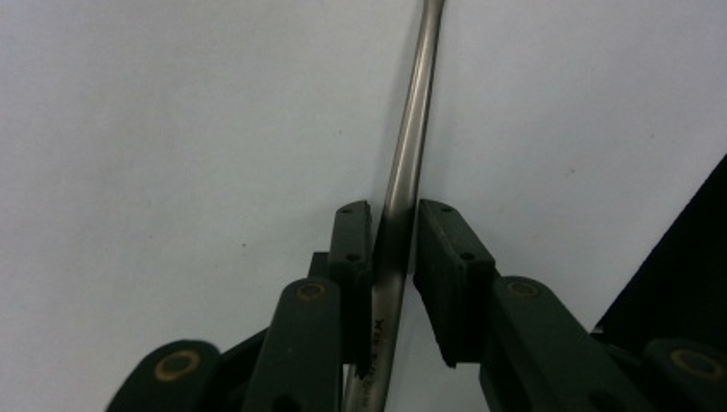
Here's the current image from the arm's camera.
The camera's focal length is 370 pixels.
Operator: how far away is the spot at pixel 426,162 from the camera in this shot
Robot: 10.3 cm
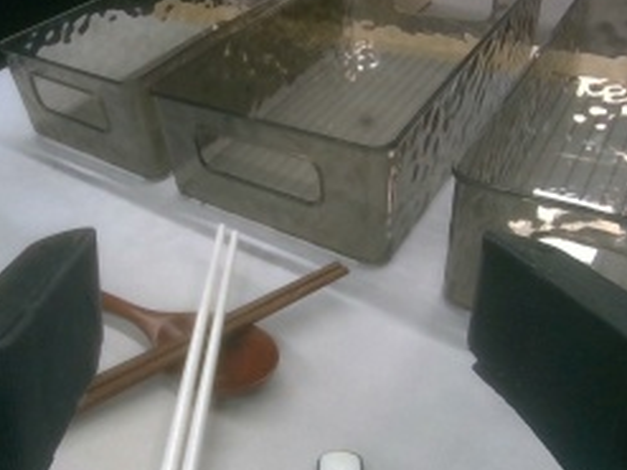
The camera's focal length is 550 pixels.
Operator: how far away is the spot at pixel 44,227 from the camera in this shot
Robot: 34.3 cm
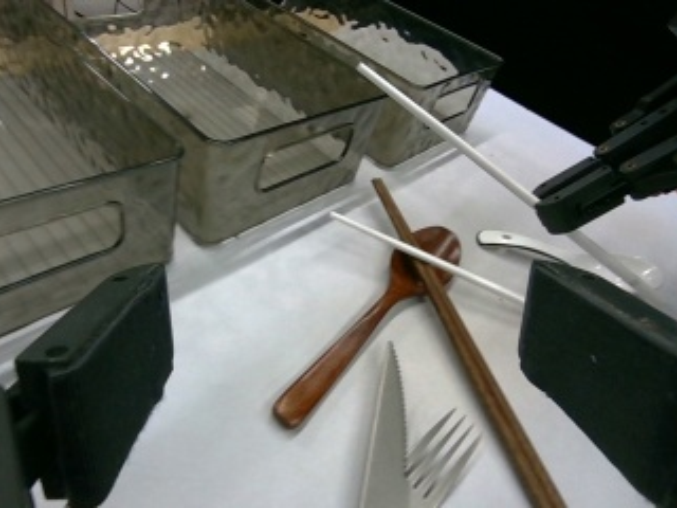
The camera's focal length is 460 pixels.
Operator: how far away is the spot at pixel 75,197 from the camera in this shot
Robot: 18.2 cm
